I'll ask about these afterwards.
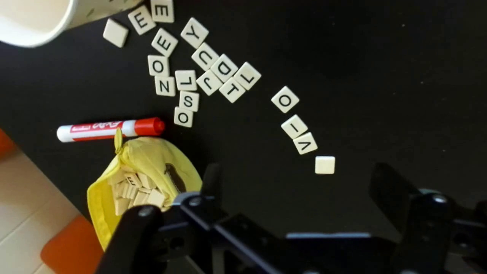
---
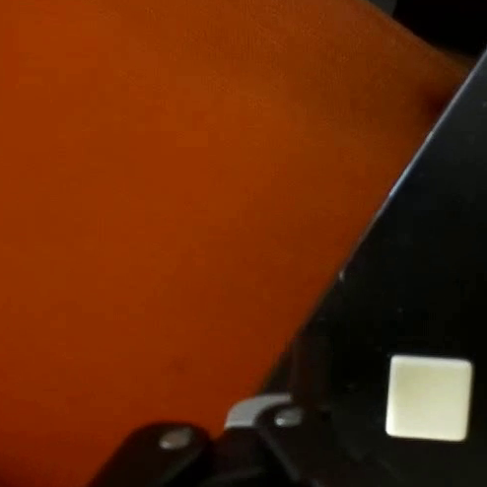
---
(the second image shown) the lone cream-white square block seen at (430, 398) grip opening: 20 millimeters
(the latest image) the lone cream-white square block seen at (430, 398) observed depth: 174 millimeters
